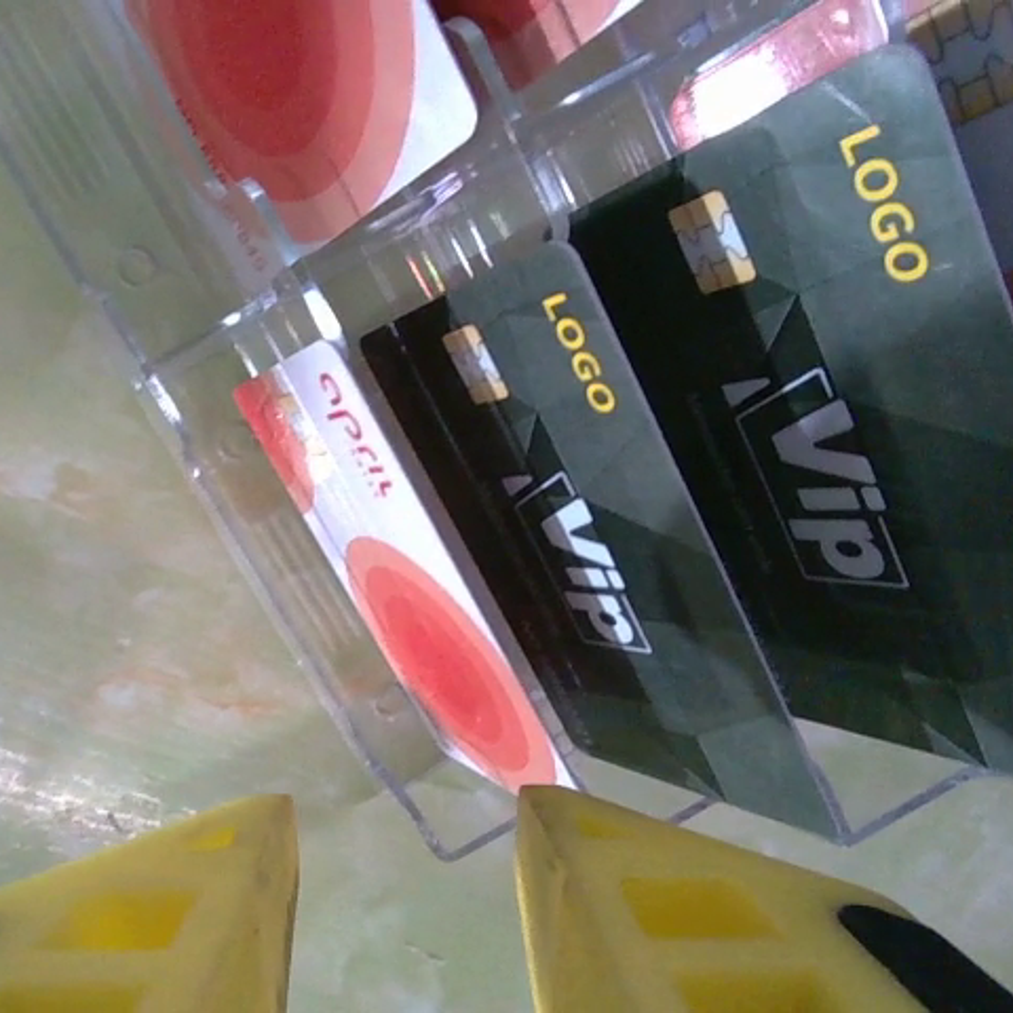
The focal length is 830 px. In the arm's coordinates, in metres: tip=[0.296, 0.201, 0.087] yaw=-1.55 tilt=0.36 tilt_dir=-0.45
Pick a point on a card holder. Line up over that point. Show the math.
Card holder: at (201, 427)
Going straight down, the gripper lands at: (340, 648)
Error right in the image ≈ -0.025 m
Error up in the image ≈ 0.046 m
Image right, in the arm's axes = (cos(yaw), sin(yaw)) = (cos(-1.55), sin(-1.55)) = (0.021, -1.000)
Image up, in the arm's axes = (-sin(yaw), cos(yaw)) = (1.000, 0.021)
Move = error right * image right + error up * image up = -0.025 * (0.021, -1.000) + 0.046 * (1.000, 0.021) = (0.045, 0.026) m
New position = tip + move = (0.296, 0.201) + (0.045, 0.026) = (0.341, 0.227) m
Length of the move = sqrt(0.045^2 + 0.026^2) = 0.052 m
Lined up already (within 0.02 m)? 0.052 >= 0.02, so no
